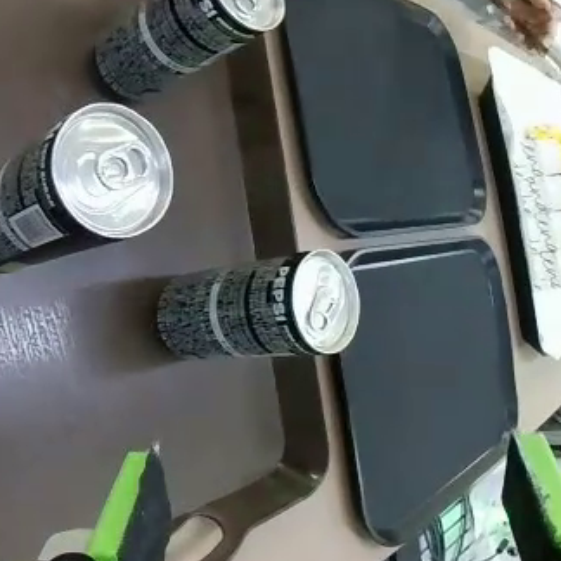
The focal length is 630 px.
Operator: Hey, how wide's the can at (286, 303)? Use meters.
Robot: roughly 0.047 m
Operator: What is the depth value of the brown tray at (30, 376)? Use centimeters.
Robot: roughly 30.4 cm
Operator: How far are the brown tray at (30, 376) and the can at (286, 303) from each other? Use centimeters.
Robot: roughly 14.1 cm
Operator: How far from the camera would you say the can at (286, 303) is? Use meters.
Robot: roughly 0.287 m
